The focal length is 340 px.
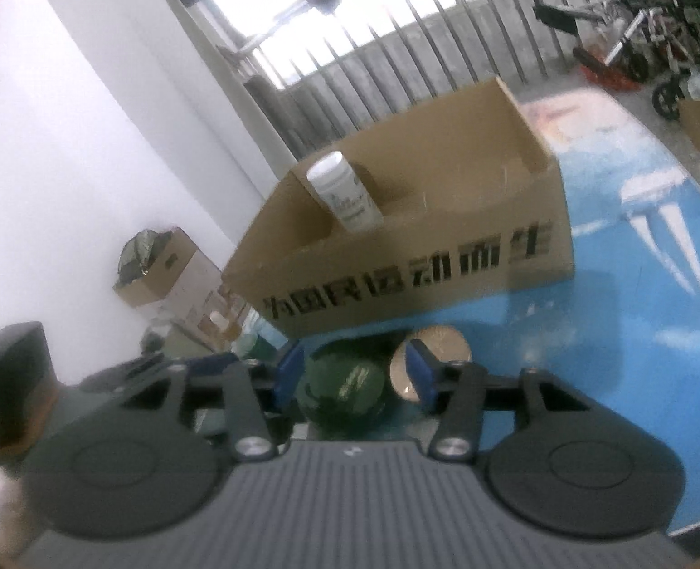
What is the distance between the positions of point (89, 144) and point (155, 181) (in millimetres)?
443

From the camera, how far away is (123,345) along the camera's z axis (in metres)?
1.407

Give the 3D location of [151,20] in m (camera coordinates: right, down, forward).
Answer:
(-0.782, -1.006, 0.827)

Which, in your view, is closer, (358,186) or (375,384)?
(375,384)

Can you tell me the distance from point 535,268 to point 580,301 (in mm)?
48

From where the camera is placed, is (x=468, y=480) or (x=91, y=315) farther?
(x=91, y=315)

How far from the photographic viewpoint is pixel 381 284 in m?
0.288

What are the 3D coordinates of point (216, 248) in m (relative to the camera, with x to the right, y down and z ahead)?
(-0.573, -0.149, 1.369)

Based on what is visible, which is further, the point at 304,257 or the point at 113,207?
the point at 113,207

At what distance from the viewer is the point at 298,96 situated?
2271 mm

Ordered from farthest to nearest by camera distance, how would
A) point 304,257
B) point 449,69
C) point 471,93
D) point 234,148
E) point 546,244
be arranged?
point 449,69 → point 234,148 → point 471,93 → point 304,257 → point 546,244

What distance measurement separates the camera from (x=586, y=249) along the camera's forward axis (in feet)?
0.823

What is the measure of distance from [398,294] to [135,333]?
5.411 feet

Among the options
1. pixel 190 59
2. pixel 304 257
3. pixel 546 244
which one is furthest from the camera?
pixel 190 59

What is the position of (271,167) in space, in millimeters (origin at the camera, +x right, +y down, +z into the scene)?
(-309, -458, 1249)

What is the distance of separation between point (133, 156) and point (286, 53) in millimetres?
1524

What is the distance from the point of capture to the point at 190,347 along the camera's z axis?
1.381 metres

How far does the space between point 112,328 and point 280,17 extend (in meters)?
2.127

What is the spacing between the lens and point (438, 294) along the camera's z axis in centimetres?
28.6

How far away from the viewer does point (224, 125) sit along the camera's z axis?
1.161 meters

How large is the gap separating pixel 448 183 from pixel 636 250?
0.869 feet

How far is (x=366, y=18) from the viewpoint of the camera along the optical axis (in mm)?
1647

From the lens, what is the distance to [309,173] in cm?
41.5
